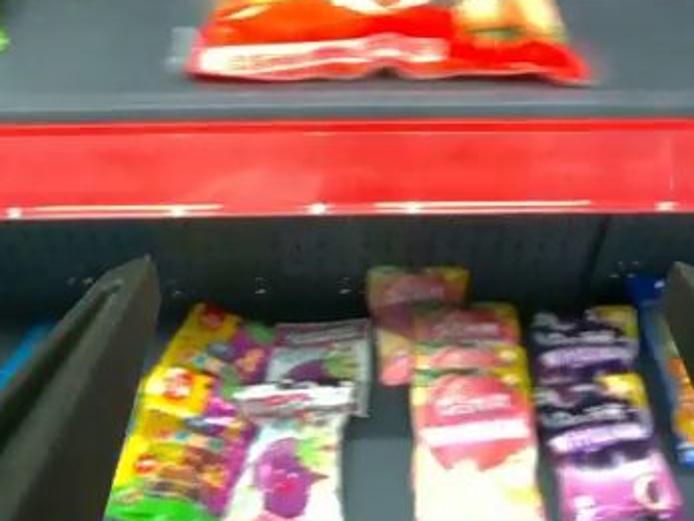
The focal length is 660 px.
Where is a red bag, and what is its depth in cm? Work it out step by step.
Location: (334, 8)
Opposite edges: (216, 9), (557, 12)
Span in pixels = sqrt((557 - 216)^2 + (12 - 9)^2) = 341 px
Actual span: about 15.4 cm
Depth = focal length * actual span / span in pixels = 660 * 15.4 / 341 = 29.8 cm
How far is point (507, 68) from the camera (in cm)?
28.9
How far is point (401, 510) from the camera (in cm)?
59.9
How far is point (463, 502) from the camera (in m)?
0.593
